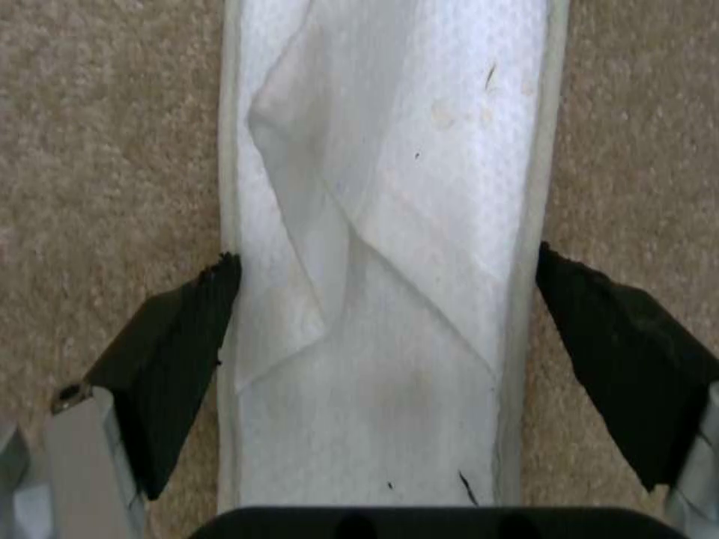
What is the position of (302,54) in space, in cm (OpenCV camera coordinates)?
(-2.1, -5.8, 13.1)

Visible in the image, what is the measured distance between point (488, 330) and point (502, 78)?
0.245 feet

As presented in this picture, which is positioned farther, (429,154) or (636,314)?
(429,154)

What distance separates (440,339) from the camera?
0.438 feet

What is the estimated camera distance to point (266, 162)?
0.426 ft

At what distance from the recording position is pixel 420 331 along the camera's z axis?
133mm

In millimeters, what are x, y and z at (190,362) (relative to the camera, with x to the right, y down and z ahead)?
(-43, 17, 91)

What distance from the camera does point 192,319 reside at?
0.092 m

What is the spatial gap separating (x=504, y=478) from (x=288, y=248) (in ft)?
0.332

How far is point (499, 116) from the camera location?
0.143 m

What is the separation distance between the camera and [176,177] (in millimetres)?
126

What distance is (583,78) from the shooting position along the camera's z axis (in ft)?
0.503

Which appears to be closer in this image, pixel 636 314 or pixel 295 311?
pixel 636 314

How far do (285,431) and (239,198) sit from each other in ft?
0.207

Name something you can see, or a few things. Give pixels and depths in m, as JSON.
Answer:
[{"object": "flat white fabric slipper", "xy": [389, 247], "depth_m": 0.133}]

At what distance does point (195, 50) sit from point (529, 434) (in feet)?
0.531

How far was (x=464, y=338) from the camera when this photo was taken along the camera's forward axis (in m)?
0.135

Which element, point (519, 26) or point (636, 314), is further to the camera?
point (519, 26)
